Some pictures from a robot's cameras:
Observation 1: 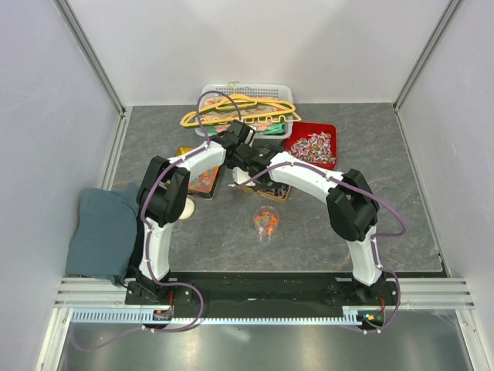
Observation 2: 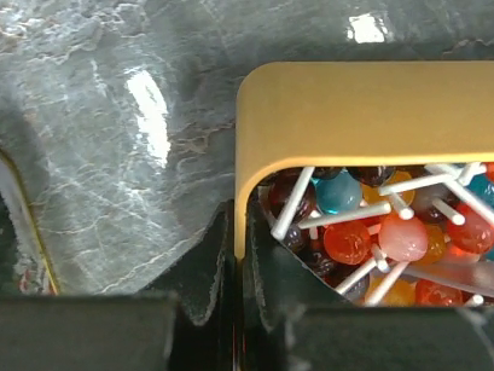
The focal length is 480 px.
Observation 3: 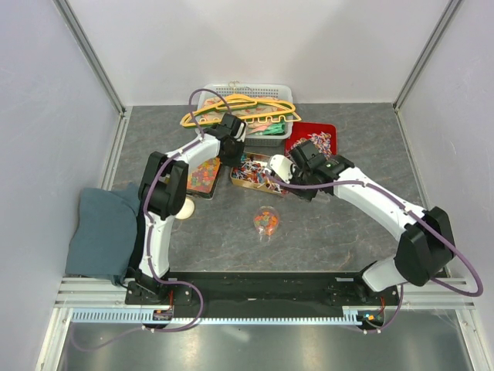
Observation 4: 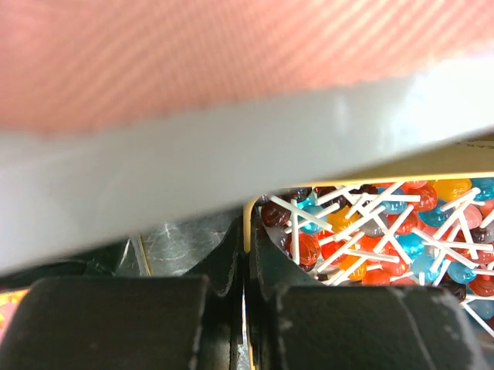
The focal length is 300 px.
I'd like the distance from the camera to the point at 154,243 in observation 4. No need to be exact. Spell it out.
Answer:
six inches
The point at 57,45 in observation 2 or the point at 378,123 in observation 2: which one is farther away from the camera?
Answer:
the point at 57,45 in observation 2
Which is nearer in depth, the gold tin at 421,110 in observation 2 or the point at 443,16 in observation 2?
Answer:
the gold tin at 421,110 in observation 2
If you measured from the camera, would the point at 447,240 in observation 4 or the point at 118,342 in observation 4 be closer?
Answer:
the point at 118,342 in observation 4
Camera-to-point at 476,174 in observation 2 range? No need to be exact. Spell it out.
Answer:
six inches
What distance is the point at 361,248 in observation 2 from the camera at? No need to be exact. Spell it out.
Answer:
six inches
